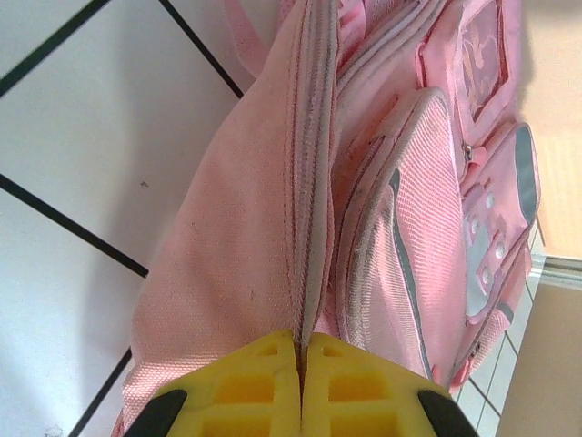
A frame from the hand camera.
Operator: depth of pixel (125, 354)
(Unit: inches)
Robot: 6 in
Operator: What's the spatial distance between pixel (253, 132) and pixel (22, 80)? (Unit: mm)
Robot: 87 mm
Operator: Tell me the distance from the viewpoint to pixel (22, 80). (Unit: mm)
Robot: 126 mm
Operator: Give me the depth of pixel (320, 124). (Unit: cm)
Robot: 9 cm
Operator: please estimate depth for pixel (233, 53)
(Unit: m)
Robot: 0.18 m
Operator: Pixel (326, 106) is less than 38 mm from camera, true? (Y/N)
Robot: N
